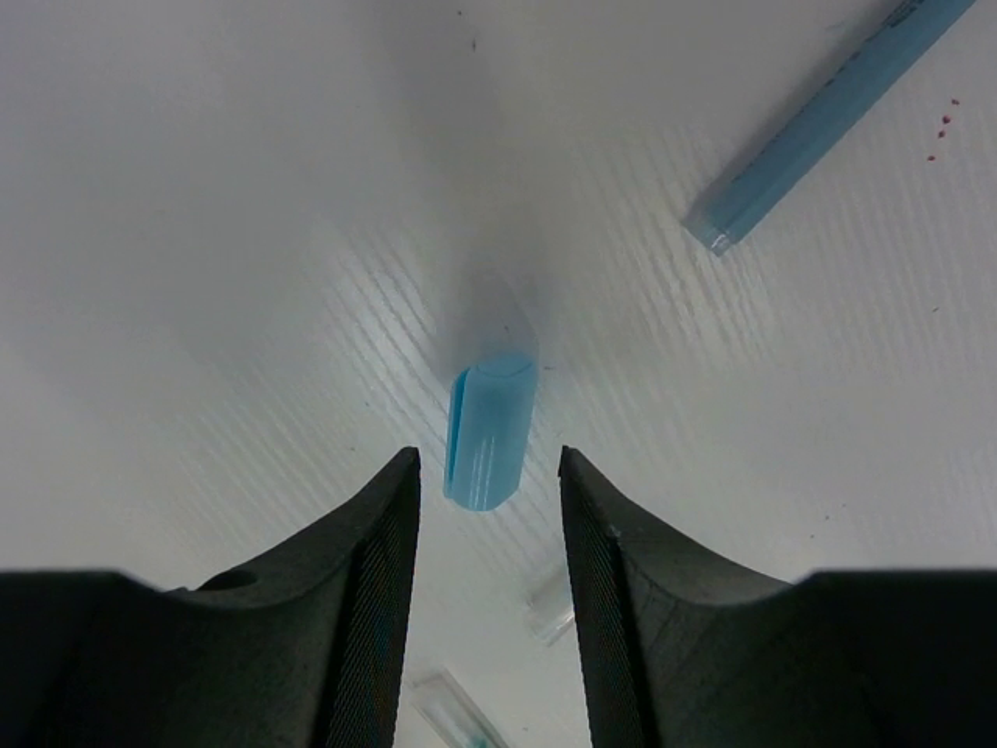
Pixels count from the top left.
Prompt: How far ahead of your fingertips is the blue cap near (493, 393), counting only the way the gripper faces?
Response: Roughly 21 millimetres.

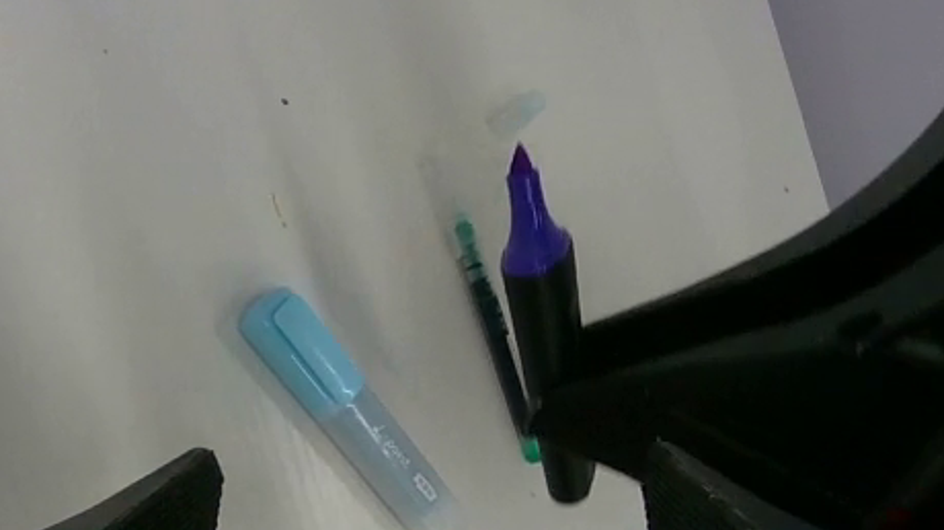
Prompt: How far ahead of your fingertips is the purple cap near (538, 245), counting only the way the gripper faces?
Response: Roughly 52 millimetres.

